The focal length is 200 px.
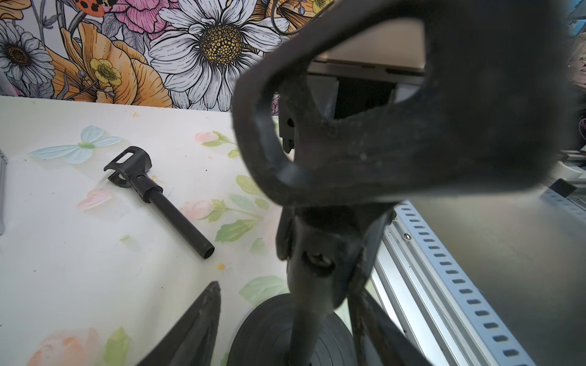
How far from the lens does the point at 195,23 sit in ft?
1.556

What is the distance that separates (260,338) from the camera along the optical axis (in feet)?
0.604

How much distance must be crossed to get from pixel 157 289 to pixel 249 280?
3.54 inches

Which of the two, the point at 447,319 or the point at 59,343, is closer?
the point at 59,343

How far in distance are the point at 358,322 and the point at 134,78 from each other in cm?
67.6

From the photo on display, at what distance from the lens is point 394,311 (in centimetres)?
21.8

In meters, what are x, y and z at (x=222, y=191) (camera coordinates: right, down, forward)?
(-0.099, 0.021, 0.316)

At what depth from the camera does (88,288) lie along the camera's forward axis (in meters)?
0.198

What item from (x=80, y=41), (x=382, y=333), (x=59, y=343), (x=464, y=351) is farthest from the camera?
(x=80, y=41)

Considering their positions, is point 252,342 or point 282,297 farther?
point 282,297

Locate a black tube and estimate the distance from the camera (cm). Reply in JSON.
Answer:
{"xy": [159, 196], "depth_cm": 26.8}

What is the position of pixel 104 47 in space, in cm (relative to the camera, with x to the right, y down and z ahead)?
(-42.7, -28.4, 48.0)

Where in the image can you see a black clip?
(380, 133)

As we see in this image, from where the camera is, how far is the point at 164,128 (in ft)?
1.412

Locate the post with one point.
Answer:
[309,304]

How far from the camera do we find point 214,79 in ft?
1.802

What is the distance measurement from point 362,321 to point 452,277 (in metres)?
0.258

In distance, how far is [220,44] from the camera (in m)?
0.504

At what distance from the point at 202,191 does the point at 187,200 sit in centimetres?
2.4

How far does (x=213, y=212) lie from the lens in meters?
0.284
